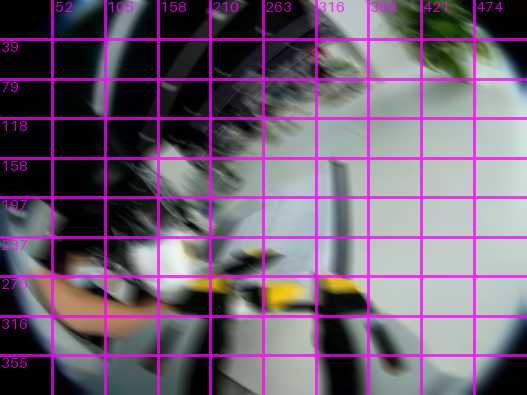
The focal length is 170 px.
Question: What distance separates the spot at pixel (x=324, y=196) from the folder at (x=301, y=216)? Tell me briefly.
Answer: roughly 5.5 cm

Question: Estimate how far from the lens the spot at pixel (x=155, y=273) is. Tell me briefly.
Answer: Roughly 14.3 cm.

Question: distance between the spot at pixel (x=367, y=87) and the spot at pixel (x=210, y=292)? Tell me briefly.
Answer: Approximately 106.7 cm.

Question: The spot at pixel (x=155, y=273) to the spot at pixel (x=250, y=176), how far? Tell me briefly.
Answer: Around 79.4 cm, point to point.

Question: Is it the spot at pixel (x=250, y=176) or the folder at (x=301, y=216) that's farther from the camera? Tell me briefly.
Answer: the spot at pixel (x=250, y=176)

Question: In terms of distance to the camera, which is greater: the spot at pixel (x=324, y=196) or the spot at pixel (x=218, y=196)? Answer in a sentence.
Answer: The spot at pixel (x=218, y=196) is deeper.

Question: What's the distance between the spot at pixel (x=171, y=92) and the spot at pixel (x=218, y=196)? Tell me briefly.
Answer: Roughly 258.5 cm.

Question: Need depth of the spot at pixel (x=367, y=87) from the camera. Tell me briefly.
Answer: Approximately 69.0 cm.

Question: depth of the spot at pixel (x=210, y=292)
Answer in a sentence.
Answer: It's 8.0 cm away.

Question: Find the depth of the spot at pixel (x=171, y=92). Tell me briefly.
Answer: 267.0 cm, roughly.

